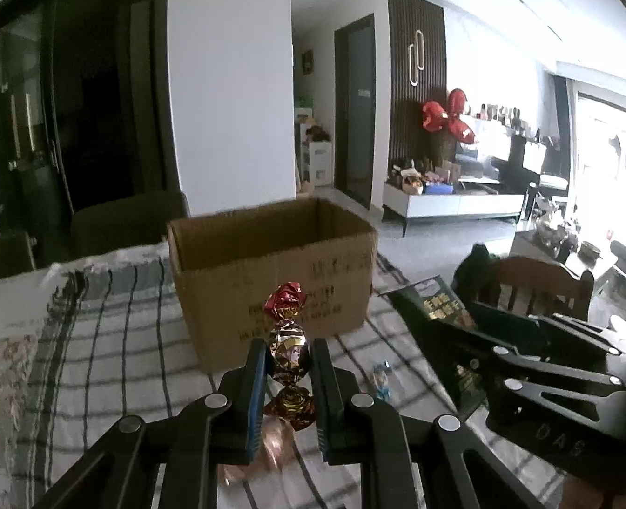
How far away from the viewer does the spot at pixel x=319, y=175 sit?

359.3 cm

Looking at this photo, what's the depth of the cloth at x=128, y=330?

36.6 cm

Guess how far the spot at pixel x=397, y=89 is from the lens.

212.6 cm

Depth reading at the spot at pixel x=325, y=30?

285.2 cm

